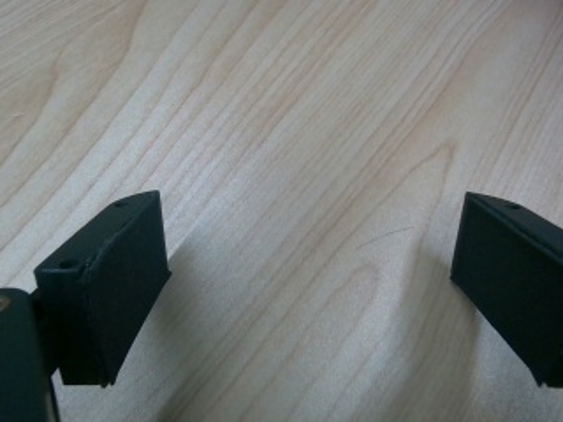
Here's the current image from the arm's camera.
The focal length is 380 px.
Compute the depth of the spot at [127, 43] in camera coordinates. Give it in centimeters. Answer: 14.1 cm
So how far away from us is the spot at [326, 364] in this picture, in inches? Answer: 3.6 in
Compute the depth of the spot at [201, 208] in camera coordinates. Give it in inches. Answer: 4.4 in
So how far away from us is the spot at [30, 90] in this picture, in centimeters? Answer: 13.1 cm
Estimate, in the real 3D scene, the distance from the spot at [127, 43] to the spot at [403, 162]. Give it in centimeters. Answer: 10.9 cm
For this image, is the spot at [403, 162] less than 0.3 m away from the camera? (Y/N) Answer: Y
